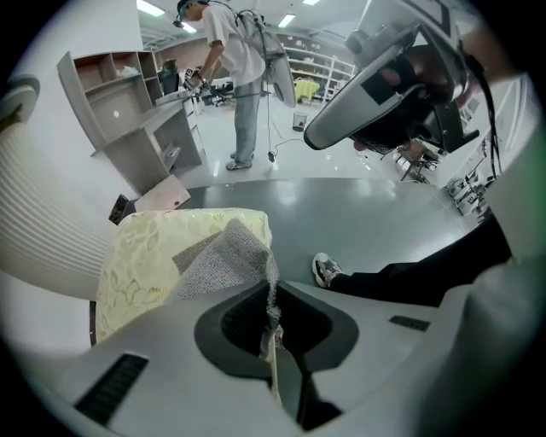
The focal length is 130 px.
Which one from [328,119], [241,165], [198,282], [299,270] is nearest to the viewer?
[328,119]

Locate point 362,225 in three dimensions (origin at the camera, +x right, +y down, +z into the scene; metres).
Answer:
(0.500, 0.049, 0.638)

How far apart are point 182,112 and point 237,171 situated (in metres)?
0.78

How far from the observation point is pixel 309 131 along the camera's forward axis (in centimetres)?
8.8

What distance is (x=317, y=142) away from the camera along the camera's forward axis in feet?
0.30

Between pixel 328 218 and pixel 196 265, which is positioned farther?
pixel 328 218

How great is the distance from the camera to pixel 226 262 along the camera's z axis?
0.12m

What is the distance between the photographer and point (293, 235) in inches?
23.33

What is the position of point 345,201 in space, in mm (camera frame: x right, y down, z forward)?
(449, -98, 727)

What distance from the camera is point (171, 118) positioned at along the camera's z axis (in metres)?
0.82

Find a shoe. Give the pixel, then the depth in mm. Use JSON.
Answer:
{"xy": [324, 270], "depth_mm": 476}

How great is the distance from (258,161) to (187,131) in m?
0.80

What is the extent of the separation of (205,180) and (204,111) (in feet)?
10.15

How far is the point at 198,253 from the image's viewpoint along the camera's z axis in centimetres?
12.8

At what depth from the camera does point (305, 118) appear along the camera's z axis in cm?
181.5

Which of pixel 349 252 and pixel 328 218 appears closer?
pixel 349 252

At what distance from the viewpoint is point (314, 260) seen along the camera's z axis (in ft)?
1.70

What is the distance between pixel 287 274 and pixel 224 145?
5.800ft

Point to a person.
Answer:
(235, 60)
